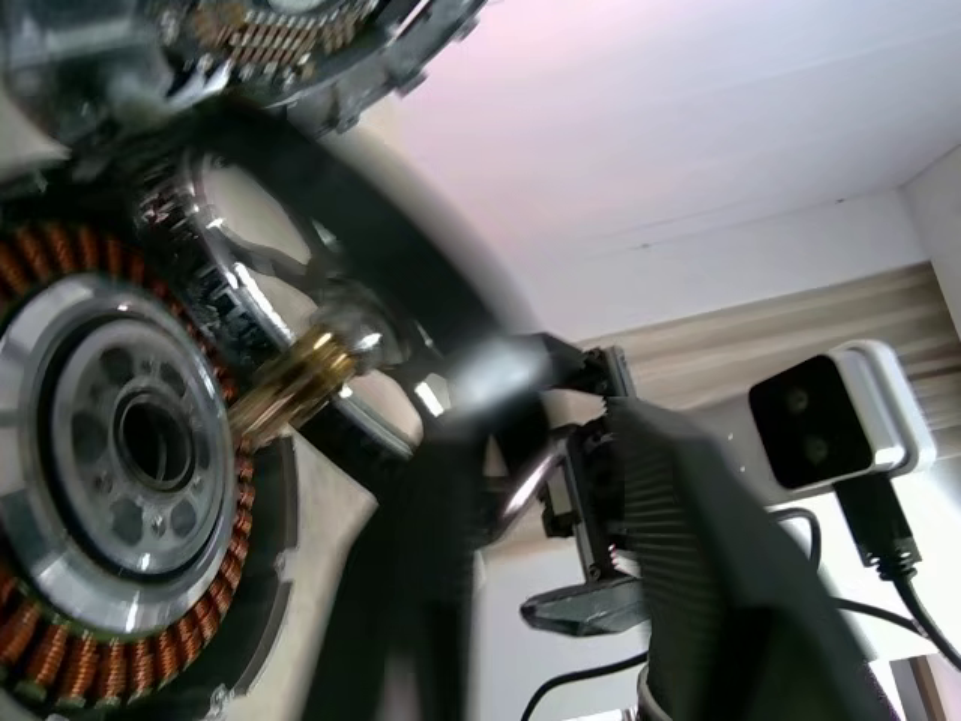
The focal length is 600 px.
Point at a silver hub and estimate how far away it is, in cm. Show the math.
Position in the image: (117, 449)
Endpoints: (117, 284), (117, 634)
Size in the image = 634 - 284 = 350 px
Actual size: about 6.8 cm
Depth = focal length * actual size / size in the image = 600 * 6.8 / 350 = 11.7 cm
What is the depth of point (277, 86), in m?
0.110
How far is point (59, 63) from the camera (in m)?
0.090
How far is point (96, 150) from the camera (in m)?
0.105
